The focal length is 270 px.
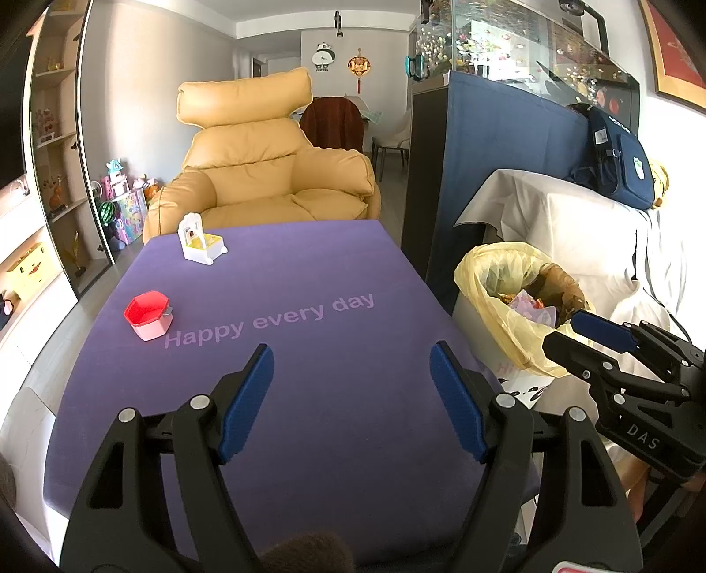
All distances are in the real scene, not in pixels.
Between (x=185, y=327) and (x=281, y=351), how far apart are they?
0.143m

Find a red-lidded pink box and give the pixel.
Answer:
[148, 315]

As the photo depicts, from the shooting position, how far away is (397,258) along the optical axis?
1.586 feet

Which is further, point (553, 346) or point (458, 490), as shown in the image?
point (458, 490)

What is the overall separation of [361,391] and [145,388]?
24.4cm

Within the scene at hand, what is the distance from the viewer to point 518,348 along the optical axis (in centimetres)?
27.9

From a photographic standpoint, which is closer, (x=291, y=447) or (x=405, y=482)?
(x=405, y=482)

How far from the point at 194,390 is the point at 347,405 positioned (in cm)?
16.2

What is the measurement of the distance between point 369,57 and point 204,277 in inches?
184.47

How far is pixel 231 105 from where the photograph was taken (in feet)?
3.065

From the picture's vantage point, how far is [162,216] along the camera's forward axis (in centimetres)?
58.4

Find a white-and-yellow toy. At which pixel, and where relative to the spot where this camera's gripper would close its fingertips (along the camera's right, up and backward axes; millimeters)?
[201, 240], offset (-255, 104, -283)

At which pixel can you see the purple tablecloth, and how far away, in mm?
[309,273], 427 mm

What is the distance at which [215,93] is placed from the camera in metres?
0.878

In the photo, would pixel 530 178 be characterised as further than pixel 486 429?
Yes

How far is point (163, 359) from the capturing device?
26.1 cm

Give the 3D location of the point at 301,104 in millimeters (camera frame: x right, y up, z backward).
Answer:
(-235, 849, -1089)

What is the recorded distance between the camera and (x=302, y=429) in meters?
0.218

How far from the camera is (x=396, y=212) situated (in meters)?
2.178

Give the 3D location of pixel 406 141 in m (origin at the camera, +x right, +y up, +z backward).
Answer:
(0.631, 1.566, -2.700)
